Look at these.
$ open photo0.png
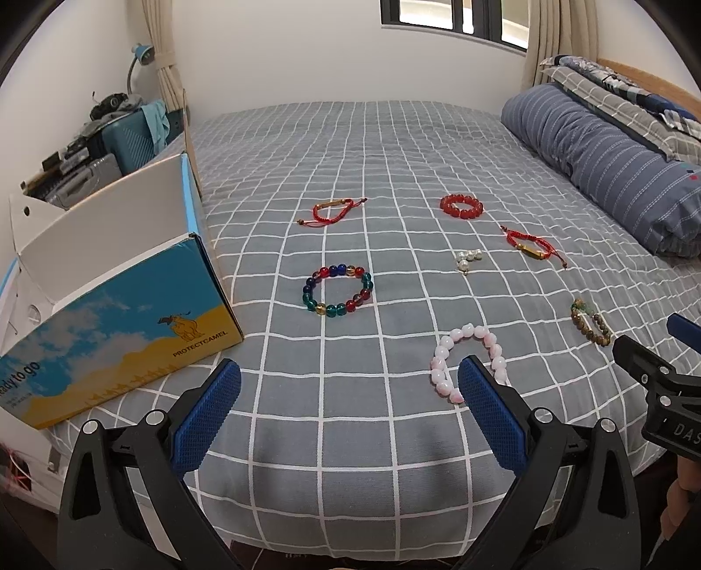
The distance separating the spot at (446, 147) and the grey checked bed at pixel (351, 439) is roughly 76.0 cm.
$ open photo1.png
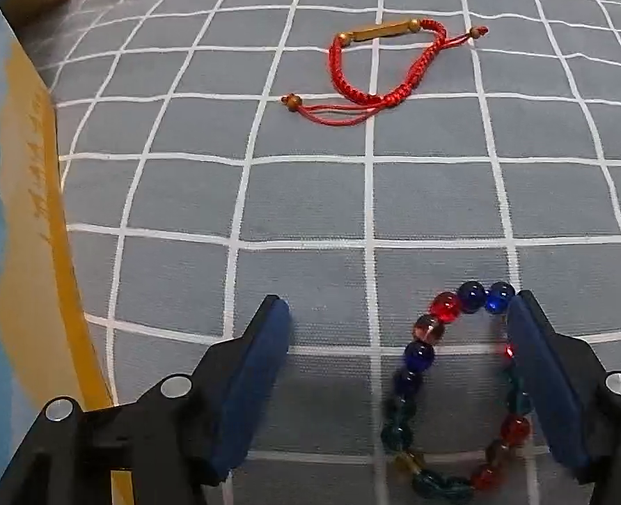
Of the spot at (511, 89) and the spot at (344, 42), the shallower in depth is the spot at (511, 89).
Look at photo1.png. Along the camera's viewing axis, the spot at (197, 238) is 15.7 cm out.
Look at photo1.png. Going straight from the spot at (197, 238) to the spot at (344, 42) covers 12.0 cm.
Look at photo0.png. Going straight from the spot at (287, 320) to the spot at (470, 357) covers 17.0 cm.
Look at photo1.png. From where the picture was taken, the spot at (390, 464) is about 12.1 cm away.
